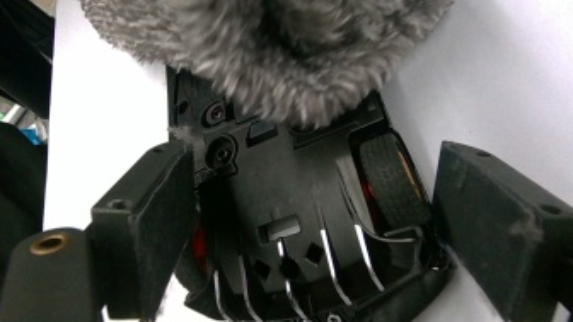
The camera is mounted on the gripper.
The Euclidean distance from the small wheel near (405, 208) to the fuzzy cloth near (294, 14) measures 1.9in.
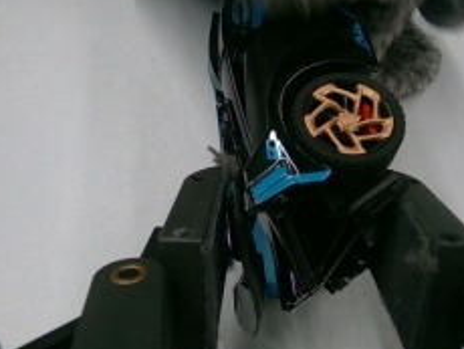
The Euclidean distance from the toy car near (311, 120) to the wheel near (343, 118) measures 0.2in.
